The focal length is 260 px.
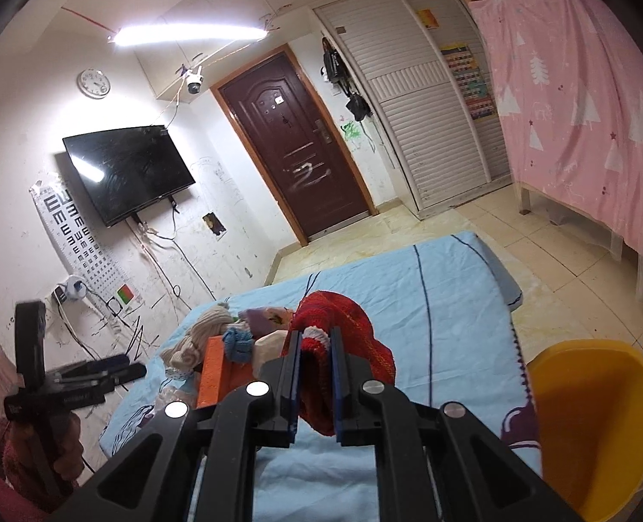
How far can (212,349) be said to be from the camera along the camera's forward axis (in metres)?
0.25

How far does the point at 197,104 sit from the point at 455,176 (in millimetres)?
2565

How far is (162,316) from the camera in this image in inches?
43.43

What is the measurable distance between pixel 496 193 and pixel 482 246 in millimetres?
2136

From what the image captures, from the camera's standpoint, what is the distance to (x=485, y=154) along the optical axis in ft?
5.98

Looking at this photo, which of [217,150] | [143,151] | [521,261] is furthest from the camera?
[217,150]

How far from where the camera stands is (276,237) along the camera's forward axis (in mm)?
2858

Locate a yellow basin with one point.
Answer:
[592,431]

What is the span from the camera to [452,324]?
209 mm

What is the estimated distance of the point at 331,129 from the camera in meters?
2.34

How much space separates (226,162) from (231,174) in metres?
0.14

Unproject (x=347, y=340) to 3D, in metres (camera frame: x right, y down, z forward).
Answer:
(0.013, 0.039, 0.124)

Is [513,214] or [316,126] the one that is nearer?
[513,214]

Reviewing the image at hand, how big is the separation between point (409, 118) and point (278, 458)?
6.993 feet

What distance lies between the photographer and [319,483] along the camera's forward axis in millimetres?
132

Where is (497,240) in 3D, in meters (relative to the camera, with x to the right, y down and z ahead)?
(1.104, -0.139, 1.387)

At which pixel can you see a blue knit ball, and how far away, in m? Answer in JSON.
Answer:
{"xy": [238, 343], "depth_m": 0.241}

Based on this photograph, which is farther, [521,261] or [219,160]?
[219,160]

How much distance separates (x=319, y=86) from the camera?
2111 mm
